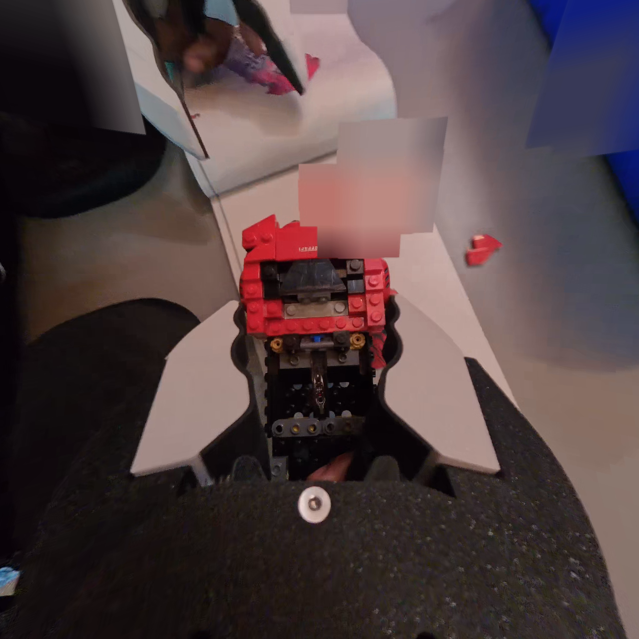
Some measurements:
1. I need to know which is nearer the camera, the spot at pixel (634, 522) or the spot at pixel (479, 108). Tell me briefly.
The spot at pixel (634, 522), it seems.
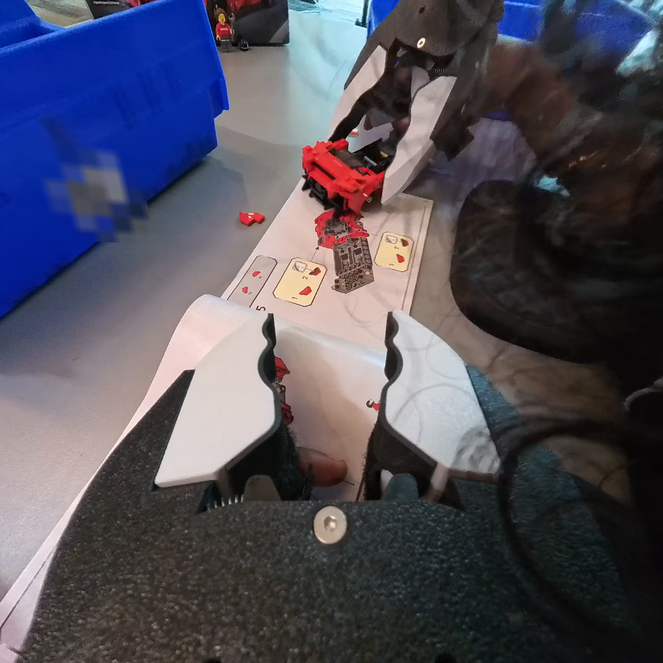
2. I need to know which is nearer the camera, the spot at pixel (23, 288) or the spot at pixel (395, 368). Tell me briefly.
The spot at pixel (395, 368), it seems.
